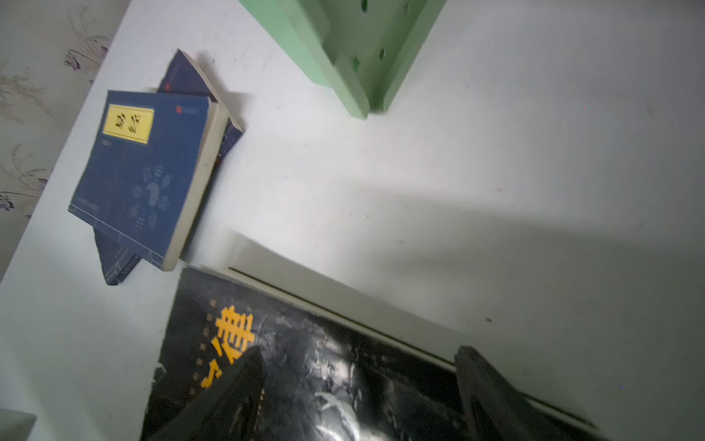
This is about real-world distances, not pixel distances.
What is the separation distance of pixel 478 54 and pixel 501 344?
0.144 meters

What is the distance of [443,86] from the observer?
0.480 ft

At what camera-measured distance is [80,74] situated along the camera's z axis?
0.415 m

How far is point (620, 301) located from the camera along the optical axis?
97 mm

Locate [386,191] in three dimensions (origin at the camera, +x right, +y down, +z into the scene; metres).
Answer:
(0.017, -0.015, 0.146)

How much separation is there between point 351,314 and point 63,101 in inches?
23.36

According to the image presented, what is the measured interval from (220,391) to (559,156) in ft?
0.520

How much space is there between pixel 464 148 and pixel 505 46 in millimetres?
59

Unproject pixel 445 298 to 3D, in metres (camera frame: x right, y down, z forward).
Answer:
(0.044, 0.037, 0.122)

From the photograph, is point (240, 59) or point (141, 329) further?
point (240, 59)

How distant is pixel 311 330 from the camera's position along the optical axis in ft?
0.406

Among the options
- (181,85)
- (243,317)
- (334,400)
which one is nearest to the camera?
(334,400)

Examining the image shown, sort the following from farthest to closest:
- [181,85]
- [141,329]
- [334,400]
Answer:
1. [181,85]
2. [141,329]
3. [334,400]

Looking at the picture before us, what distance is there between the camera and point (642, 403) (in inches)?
3.51

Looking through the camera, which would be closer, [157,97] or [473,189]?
[473,189]

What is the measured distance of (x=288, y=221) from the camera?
170 millimetres

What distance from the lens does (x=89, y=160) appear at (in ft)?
0.877

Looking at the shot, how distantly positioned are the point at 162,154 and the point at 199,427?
22.4 cm

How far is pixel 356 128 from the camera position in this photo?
0.164m

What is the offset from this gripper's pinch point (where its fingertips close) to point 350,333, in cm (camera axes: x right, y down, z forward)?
(-0.2, 0.0, 2.2)

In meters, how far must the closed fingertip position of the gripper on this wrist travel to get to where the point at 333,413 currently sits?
0.039

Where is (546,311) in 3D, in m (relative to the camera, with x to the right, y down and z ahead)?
(0.081, 0.037, 0.106)

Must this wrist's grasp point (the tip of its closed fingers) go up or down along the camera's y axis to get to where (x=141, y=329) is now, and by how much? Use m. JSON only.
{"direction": "down", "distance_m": 0.037}

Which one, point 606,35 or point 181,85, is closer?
point 606,35

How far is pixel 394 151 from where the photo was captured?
0.490 feet

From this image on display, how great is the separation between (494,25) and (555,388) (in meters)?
0.174

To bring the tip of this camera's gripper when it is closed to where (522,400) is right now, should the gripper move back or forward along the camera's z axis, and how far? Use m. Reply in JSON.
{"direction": "back", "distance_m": 0.026}
